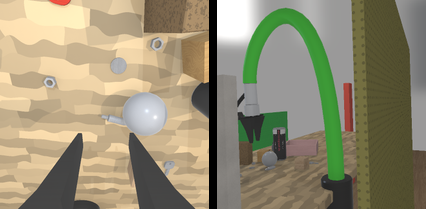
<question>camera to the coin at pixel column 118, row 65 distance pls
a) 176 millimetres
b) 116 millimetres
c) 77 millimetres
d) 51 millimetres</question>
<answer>a</answer>
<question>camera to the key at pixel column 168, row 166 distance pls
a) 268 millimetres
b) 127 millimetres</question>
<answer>a</answer>
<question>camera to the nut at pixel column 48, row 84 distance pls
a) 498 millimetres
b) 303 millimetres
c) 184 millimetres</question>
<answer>c</answer>
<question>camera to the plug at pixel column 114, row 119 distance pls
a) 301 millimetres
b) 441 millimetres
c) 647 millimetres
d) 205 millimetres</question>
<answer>d</answer>
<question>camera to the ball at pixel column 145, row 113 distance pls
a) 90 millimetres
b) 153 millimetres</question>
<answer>b</answer>
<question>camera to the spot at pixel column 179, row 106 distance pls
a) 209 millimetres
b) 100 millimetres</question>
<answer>a</answer>
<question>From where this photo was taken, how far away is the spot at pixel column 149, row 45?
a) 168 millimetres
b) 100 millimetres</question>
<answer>a</answer>
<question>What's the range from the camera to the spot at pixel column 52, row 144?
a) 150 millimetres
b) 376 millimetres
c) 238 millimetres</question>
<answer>c</answer>
